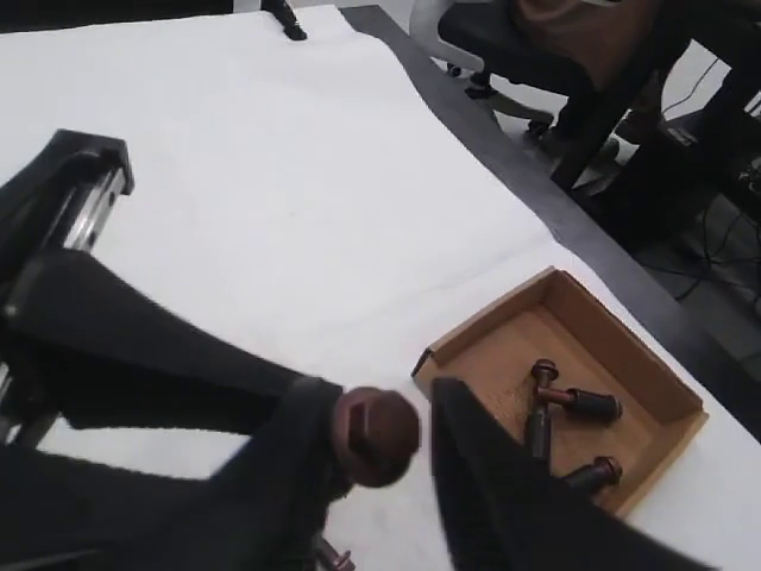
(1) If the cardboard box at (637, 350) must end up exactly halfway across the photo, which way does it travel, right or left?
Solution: left
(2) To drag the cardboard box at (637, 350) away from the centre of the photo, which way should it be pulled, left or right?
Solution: right
